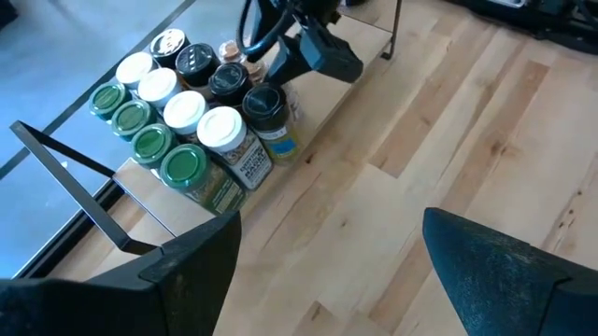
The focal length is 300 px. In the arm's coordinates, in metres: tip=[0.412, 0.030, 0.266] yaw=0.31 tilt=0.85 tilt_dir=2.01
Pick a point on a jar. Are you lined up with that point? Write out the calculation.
Jar: pixel (225, 135)
Where the gripper would land if lowered vertically: (346, 297)
Offset right in the picture ≈ -0.097 m
Offset up in the picture ≈ 0.124 m
Picture right, in the arm's axes = (cos(yaw), sin(yaw)) = (cos(0.31), sin(0.31)) = (0.952, 0.305)
Picture up, in the arm's axes = (-sin(yaw), cos(yaw)) = (-0.305, 0.952)
Move = offset right · picture right + offset up · picture up = -0.097 · (0.952, 0.305) + 0.124 · (-0.305, 0.952) = (-0.130, 0.088) m
Goal = tip + move = (0.412, 0.030) + (-0.130, 0.088) = (0.282, 0.118) m
Distance to move = √((-0.130)² + 0.088²) = 0.157 m
Lined up (within 0.02 m)? 0.157 ≥ 0.02, so no
